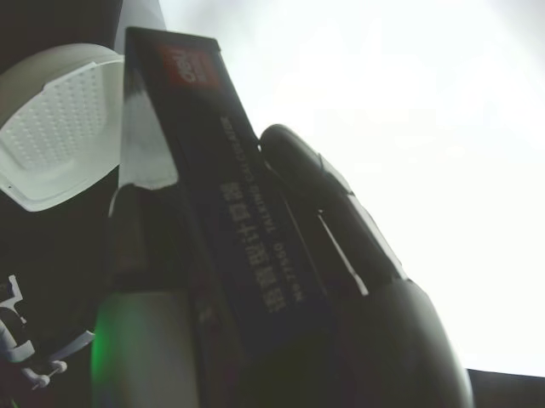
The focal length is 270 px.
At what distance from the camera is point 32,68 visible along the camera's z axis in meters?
0.212

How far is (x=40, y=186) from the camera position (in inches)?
13.83

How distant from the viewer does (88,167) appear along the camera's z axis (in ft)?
1.329
